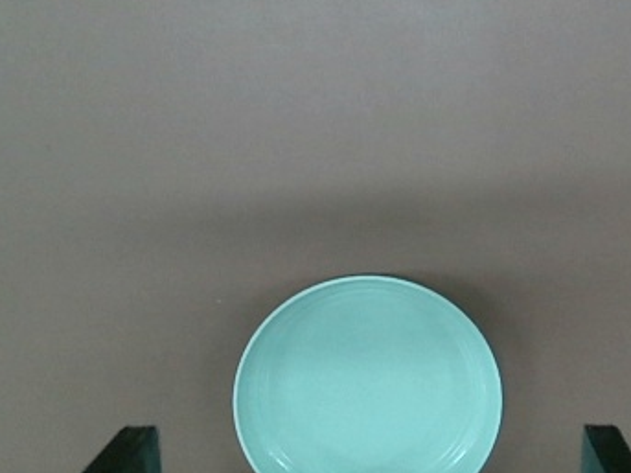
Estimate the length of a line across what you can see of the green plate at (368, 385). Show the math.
Physical size ≈ 19.8 cm
Edge pixels: (234, 402), (501, 402)
Size in the image = 501 − 234 = 267 px
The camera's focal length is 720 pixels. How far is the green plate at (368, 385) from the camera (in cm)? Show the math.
Depth = focal length × physical size / size in the image = 720 × 19.8 / 267 = 53.4 cm
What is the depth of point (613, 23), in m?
0.52
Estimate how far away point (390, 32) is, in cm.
51.1
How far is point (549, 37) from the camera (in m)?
0.52
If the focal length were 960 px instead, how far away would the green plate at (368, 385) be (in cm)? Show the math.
Depth = focal length × physical size / size in the image = 960 × 19.8 / 267 = 71.2 cm
